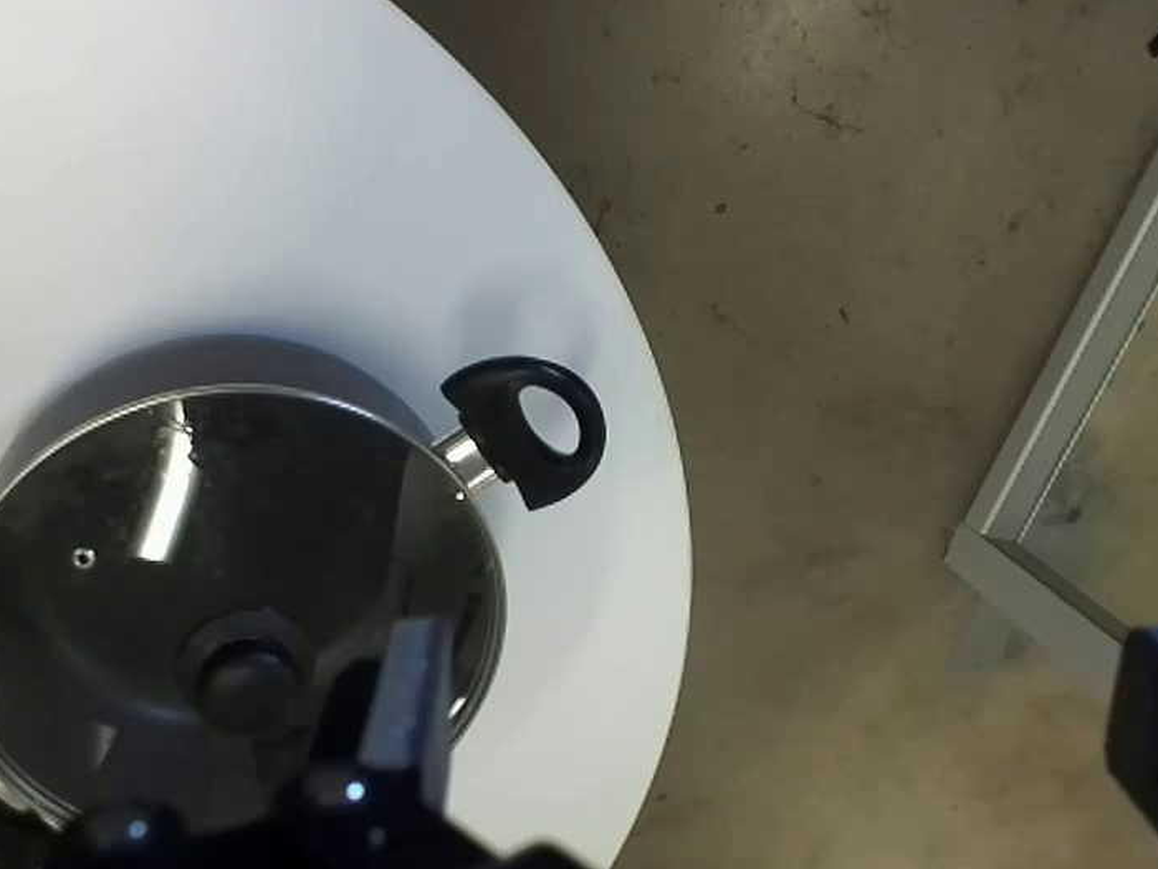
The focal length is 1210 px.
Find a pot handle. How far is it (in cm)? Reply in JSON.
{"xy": [485, 388], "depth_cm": 53.4}
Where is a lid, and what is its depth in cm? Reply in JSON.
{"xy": [197, 561], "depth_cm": 52.3}
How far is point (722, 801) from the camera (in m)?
1.936
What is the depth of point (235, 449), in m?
0.509
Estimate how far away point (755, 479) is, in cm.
167.9
